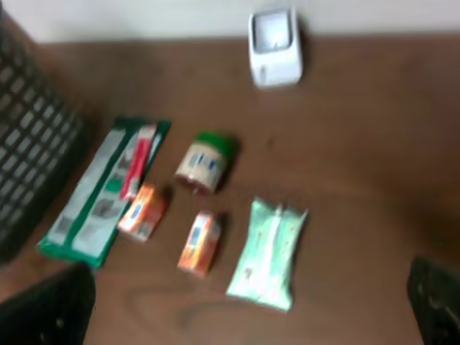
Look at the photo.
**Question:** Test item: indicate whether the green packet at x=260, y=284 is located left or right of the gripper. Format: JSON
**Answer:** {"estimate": "right"}

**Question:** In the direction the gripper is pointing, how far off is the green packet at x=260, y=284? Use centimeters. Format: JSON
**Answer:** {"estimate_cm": 23.6}

